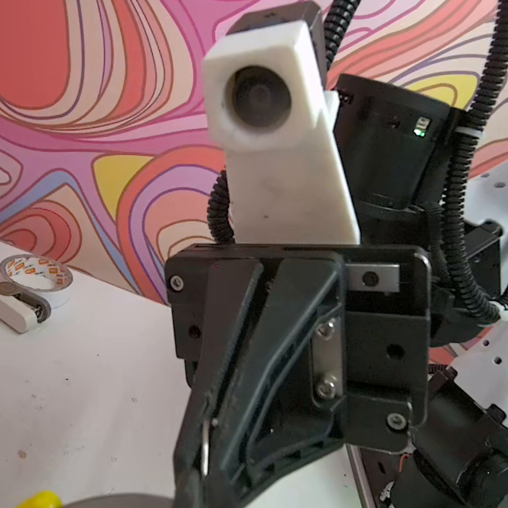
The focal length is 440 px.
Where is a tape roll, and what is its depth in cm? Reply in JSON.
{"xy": [33, 273], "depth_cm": 57.8}
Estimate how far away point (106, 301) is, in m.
0.614
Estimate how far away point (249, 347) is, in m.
0.129
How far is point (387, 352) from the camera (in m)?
0.162
